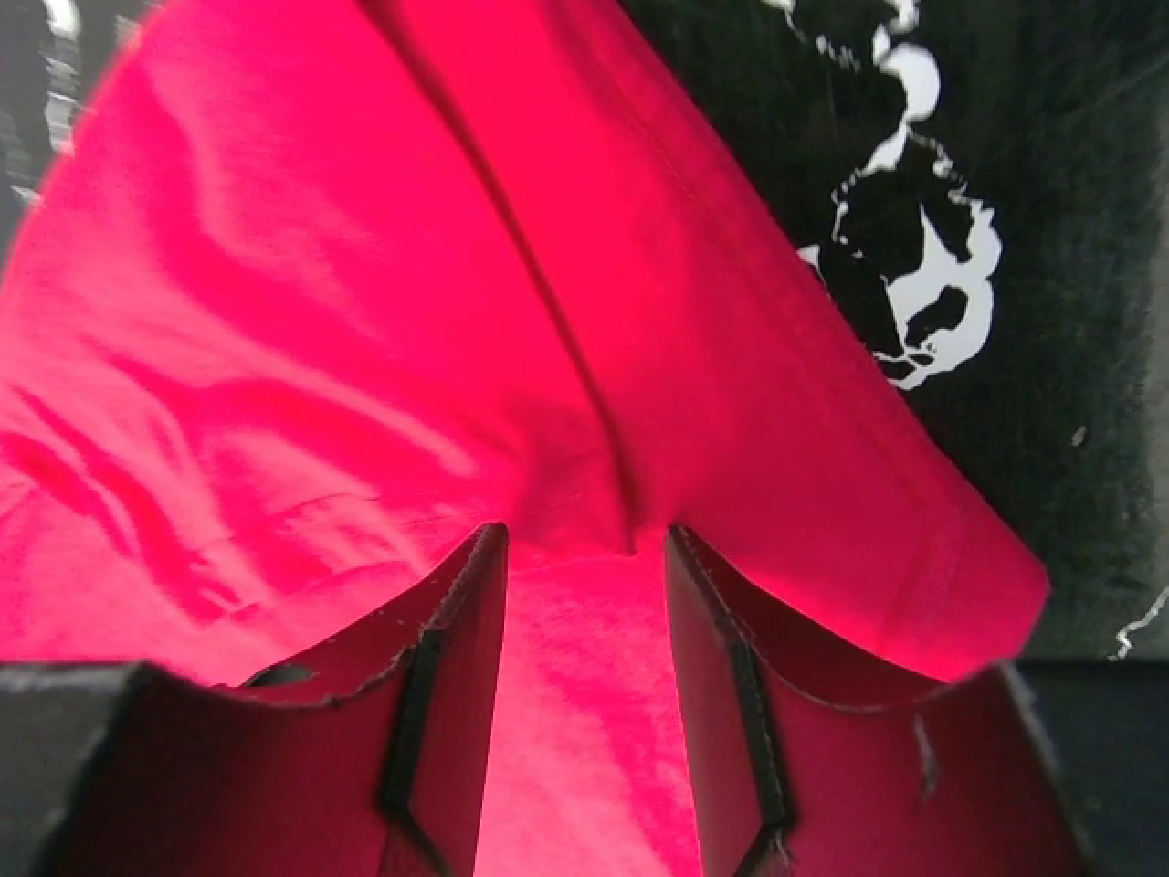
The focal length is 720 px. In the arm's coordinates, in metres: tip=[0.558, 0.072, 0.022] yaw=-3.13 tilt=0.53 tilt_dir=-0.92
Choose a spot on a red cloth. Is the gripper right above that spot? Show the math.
Red cloth: pixel (375, 282)
Going straight down, the gripper lands at: (593, 524)
Error right in the picture: about -0.046 m
Error up in the picture: about 0.050 m
Picture right, in the arm's axes = (cos(yaw), sin(yaw)) = (cos(-3.13), sin(-3.13)) = (-1.000, -0.012)
Picture up, in the arm's axes = (-sin(yaw), cos(yaw)) = (0.012, -1.000)
Move = error right * picture right + error up * picture up = -0.046 * (-1.000, -0.012) + 0.050 * (0.012, -1.000) = (0.047, -0.049) m
Target = tip + move = (0.558, 0.072) + (0.047, -0.049) = (0.605, 0.023) m
Distance to move = sqrt(0.047^2 + (-0.049)^2) = 0.068 m
Lined up (within 0.02 m)? 0.068 >= 0.02, so no
